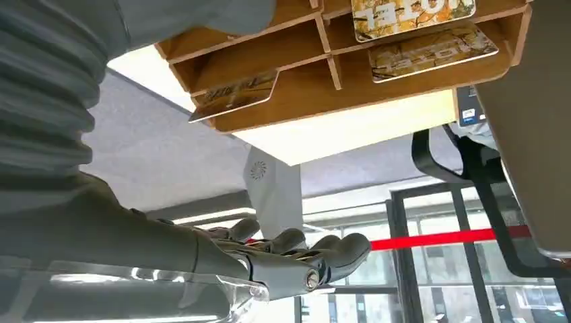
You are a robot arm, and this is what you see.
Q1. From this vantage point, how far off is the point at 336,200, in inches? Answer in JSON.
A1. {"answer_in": 136.0}

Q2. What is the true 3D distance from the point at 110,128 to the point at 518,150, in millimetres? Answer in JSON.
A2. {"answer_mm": 2229}

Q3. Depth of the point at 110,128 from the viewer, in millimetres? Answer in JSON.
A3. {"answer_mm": 1949}

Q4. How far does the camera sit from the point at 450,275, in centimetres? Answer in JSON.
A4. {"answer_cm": 286.0}

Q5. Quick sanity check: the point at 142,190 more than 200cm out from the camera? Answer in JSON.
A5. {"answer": true}

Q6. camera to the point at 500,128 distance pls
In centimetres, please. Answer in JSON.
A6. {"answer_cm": 18.8}

